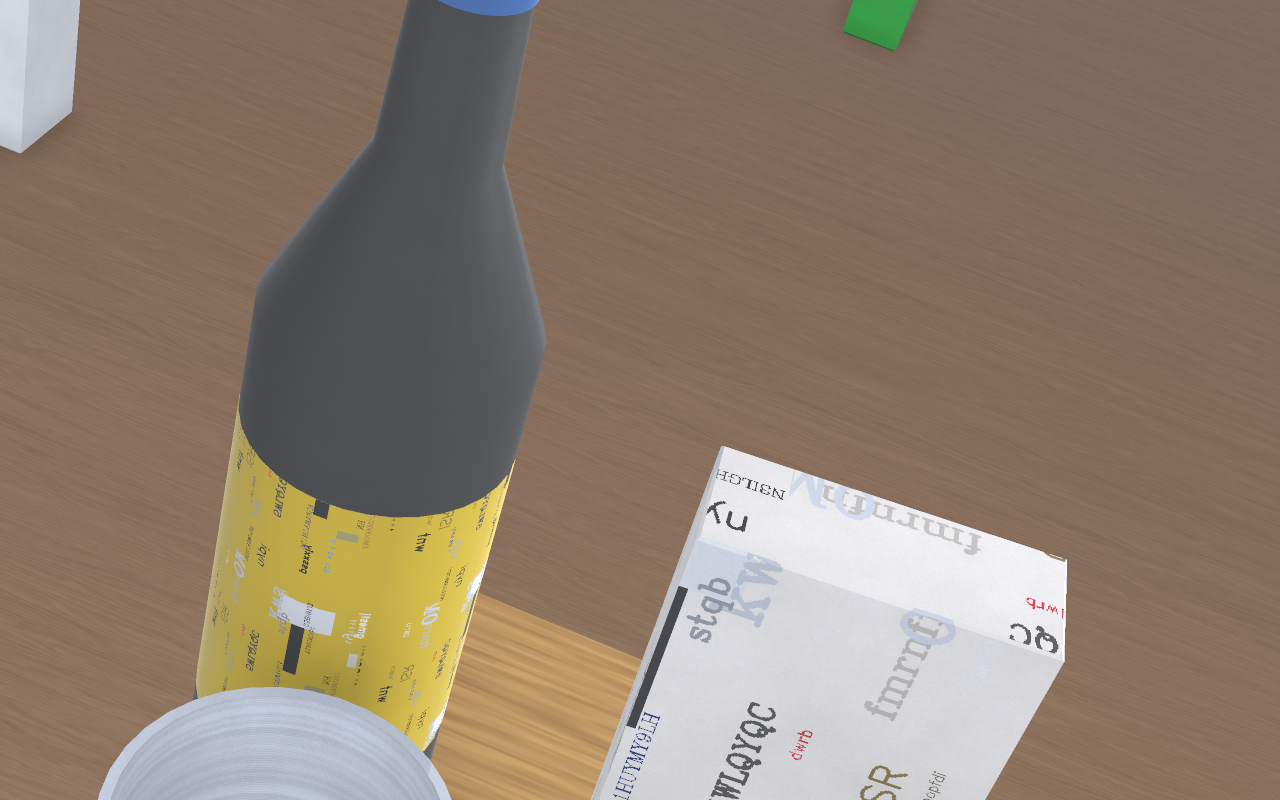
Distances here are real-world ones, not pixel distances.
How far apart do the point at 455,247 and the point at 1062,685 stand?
1601mm

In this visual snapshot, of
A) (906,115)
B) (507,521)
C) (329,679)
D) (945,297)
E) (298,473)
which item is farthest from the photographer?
(906,115)

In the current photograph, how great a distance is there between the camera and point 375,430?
1.541 ft

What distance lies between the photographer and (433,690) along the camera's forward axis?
0.55 metres

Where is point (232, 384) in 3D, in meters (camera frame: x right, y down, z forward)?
(-0.424, -0.016, 1.984)

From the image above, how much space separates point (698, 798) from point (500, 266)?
0.511ft

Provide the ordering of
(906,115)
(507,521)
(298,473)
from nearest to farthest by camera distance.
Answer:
(298,473), (507,521), (906,115)

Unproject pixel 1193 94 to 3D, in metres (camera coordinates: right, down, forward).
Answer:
(0.901, -0.498, 3.103)

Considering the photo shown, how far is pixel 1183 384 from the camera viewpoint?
243.7 centimetres

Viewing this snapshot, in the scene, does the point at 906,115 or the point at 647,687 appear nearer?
the point at 647,687

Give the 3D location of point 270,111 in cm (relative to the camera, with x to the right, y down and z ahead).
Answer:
(-46.4, -36.2, 239.2)

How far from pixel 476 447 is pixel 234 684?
4.57 inches

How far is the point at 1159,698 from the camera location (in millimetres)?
1972

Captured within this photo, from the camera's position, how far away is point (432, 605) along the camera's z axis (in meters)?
0.52

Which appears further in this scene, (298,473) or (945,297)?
(945,297)

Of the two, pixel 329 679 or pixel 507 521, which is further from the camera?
pixel 507 521

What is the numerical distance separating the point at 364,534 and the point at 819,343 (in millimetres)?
1839

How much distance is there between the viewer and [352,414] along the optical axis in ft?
1.53

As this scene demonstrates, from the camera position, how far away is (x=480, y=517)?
50.9cm

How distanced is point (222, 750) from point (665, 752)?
11.8 cm

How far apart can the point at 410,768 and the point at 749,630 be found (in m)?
0.10

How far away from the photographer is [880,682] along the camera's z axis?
47.6cm

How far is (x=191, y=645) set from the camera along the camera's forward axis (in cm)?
170.5
